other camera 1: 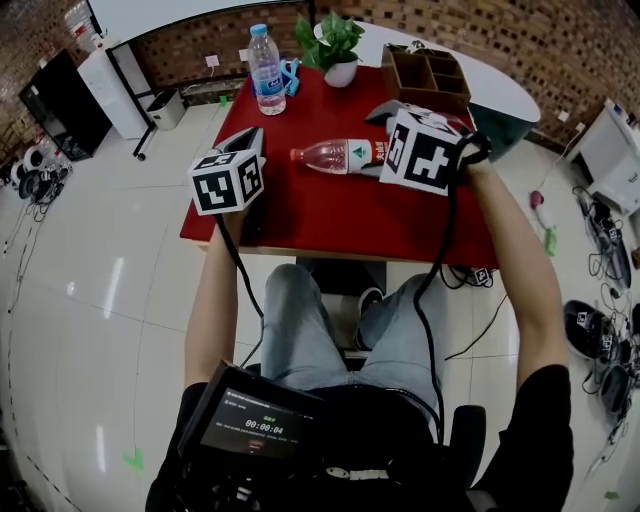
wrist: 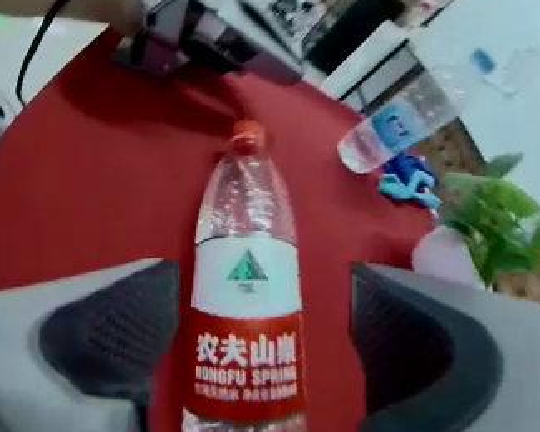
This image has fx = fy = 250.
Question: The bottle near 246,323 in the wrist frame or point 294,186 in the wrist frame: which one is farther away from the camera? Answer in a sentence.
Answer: Given the bottle near 246,323 in the wrist frame and point 294,186 in the wrist frame, the farther one from the lens is point 294,186 in the wrist frame.

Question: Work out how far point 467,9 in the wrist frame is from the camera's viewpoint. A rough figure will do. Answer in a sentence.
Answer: The image puts point 467,9 in the wrist frame at a depth of 86cm.

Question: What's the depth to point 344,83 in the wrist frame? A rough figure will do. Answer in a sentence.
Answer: The distance from the camera to point 344,83 in the wrist frame is 169cm.

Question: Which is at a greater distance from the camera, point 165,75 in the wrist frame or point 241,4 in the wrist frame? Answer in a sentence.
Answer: In terms of distance to the camera, between point 165,75 in the wrist frame and point 241,4 in the wrist frame the larger belongs to point 165,75 in the wrist frame.

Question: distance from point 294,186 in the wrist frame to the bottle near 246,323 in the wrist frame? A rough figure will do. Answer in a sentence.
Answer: The distance from point 294,186 in the wrist frame to the bottle near 246,323 in the wrist frame is 17cm.

